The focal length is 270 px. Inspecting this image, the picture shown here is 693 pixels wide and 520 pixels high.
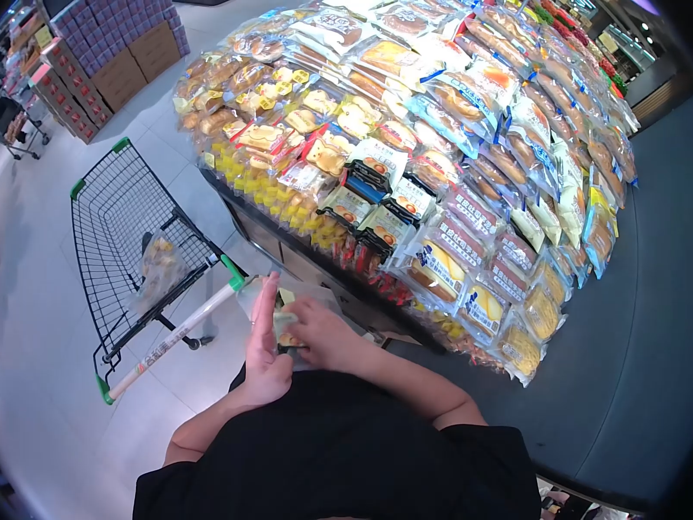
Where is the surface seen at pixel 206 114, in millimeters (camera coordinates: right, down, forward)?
(-299, -317, 452)

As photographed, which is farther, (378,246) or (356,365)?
(378,246)

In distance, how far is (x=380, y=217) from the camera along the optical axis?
491mm

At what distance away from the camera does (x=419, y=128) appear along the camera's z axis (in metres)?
0.488

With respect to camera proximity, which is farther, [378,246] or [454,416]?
[378,246]

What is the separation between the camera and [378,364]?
35.5 centimetres

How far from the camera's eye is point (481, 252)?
0.450 meters

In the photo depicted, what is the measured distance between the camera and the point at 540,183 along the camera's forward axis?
0.384 meters

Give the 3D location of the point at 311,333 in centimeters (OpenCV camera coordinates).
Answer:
(-4.9, 10.4, 36.3)

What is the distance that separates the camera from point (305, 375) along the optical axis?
552 mm

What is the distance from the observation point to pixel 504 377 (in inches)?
21.09

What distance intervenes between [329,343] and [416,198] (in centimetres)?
31.7

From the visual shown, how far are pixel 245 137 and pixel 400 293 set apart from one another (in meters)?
0.443

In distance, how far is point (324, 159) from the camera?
48.6 cm

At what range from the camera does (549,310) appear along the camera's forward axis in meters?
0.445

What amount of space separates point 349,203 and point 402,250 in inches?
5.54

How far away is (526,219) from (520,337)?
25.1cm

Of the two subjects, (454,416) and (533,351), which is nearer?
(454,416)

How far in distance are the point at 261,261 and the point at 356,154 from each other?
42.36 inches

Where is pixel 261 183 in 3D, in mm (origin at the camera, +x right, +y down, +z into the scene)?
(-172, -155, 502)

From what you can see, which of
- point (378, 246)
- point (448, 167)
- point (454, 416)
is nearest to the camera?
point (454, 416)

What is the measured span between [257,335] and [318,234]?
31.7 cm

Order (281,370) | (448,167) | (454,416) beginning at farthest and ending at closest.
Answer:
(448,167), (454,416), (281,370)
